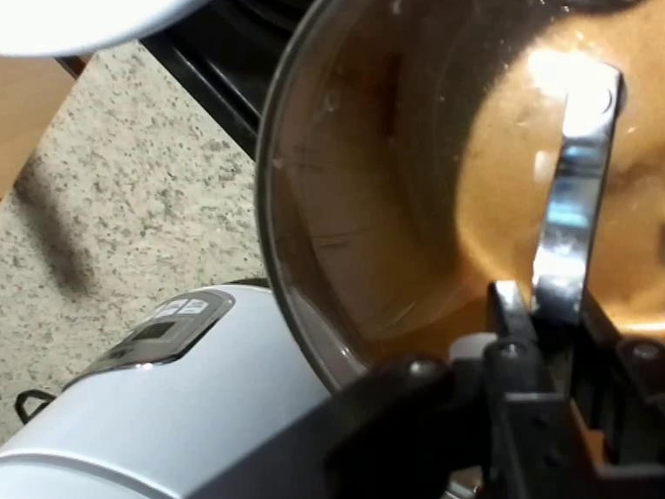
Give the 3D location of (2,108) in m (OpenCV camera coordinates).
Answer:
(-0.635, -0.275, 1.347)

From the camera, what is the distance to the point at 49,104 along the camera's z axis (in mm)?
1421

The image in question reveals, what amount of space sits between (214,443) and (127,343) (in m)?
0.122

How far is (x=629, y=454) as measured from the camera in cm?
11.5

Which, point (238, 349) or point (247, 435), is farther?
point (238, 349)

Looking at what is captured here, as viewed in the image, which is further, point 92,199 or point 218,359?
point 92,199

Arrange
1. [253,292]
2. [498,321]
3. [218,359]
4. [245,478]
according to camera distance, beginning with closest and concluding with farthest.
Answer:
[245,478] → [498,321] → [218,359] → [253,292]

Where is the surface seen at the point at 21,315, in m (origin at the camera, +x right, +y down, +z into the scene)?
(-0.297, 0.064, 0.663)

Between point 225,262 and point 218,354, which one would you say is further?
point 225,262

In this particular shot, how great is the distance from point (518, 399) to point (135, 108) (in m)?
0.441

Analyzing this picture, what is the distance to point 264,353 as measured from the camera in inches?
16.49

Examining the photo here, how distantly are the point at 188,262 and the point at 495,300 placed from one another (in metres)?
0.418

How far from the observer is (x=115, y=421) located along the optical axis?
36.7 cm

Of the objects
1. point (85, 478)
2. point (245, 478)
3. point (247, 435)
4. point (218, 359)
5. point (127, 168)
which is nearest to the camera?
point (245, 478)

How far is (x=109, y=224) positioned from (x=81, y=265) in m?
0.064

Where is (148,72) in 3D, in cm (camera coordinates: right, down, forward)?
(-12.6, -12.3, 46.6)

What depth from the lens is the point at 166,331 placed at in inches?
17.17

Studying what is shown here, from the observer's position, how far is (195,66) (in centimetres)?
39.2

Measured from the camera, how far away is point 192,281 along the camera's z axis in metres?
0.547

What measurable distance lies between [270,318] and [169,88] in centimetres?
17.5

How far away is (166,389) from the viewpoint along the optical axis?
1.264 ft

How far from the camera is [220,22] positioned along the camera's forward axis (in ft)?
1.241

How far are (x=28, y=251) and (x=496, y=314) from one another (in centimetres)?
55.9
